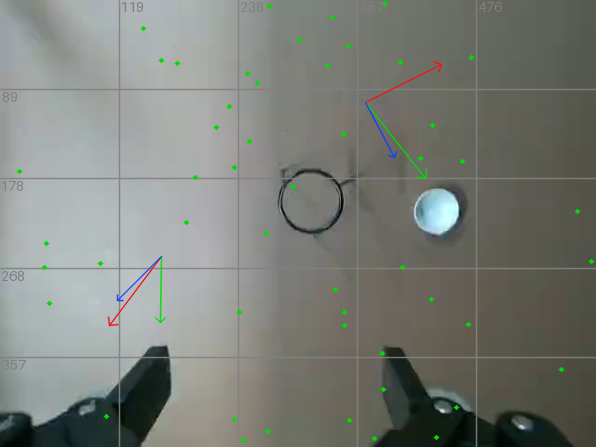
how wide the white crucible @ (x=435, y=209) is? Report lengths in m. 0.067
